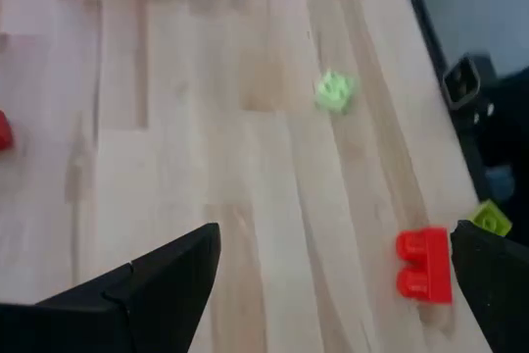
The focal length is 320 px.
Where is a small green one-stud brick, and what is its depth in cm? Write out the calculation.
Location: (335, 87)
Opposite edges: (328, 109), (340, 75)
Size in the image = √((340 − 328)² + (109 − 75)²) = 36 px
Real size ≈ 3.6 cm
Distance = focal length × real size ÷ size in the image = 320 × 3.6 ÷ 36 = 32.0 cm
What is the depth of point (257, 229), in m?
0.28
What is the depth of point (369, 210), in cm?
30.6
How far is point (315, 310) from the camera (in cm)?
26.8
